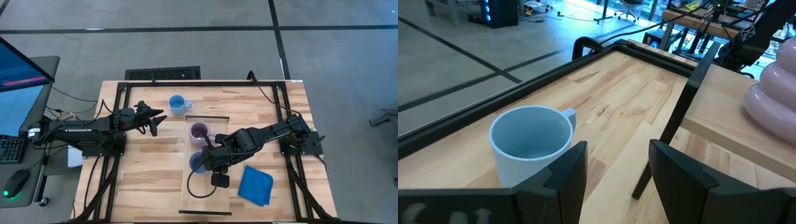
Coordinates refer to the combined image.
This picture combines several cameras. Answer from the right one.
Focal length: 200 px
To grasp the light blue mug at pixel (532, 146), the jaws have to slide left.
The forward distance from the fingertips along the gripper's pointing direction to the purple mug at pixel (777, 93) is 76 mm.
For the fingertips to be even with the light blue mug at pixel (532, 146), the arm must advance 152 mm.
